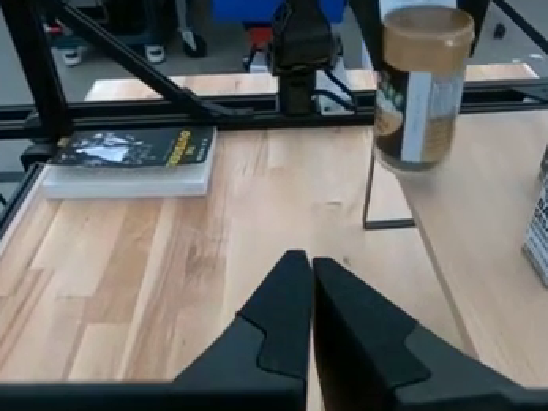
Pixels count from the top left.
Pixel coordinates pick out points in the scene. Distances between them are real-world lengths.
Can you estimate how far point 166,117 is from point 338,277?
approx. 27.7 inches
need distance point 540,51 to point 526,54
approx. 3.3 inches
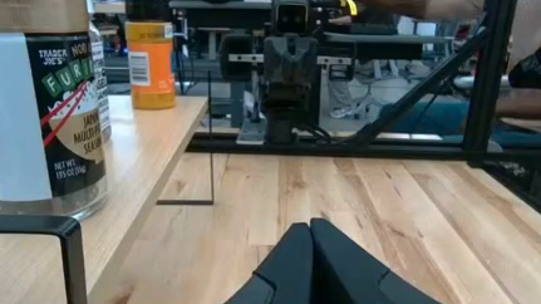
Can you estimate how far point 162,79 is from point 261,5?
approx. 33.0 inches
need distance point 487,261 to point 373,147
approx. 14.3 inches
